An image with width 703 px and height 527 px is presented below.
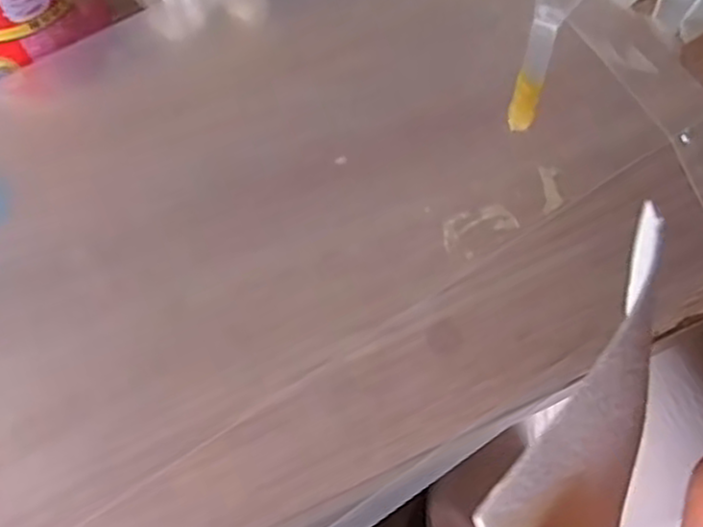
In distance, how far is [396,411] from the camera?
0.890 ft

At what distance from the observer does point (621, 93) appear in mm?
289

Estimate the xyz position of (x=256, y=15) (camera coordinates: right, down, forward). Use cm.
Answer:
(-4.0, -10.7, 33.4)

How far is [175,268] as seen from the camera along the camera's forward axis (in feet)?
0.958

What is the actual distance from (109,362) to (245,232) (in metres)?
0.069

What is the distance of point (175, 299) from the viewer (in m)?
0.286

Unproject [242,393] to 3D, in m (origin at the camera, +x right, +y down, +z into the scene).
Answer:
(-0.038, 0.046, 0.270)

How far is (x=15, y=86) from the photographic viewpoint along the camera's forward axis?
32.0 centimetres

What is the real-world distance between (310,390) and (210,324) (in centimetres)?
4.4

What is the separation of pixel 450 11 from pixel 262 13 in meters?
0.084

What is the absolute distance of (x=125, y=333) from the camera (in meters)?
0.281

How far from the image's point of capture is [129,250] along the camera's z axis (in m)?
0.297

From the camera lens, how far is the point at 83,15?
1.054 ft

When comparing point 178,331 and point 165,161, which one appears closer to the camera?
point 178,331

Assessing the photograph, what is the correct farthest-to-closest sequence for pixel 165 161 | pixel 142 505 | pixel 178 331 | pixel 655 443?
pixel 655 443 → pixel 165 161 → pixel 178 331 → pixel 142 505

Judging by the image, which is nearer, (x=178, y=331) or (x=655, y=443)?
(x=178, y=331)

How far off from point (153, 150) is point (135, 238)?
4.0 centimetres

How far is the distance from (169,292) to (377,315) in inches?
3.07

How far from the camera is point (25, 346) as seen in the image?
277mm

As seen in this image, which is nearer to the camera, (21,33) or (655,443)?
(21,33)

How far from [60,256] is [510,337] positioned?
0.565 feet

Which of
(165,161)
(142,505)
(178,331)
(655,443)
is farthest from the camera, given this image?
(655,443)

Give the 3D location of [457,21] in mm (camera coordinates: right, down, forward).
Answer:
(43, -97, 304)
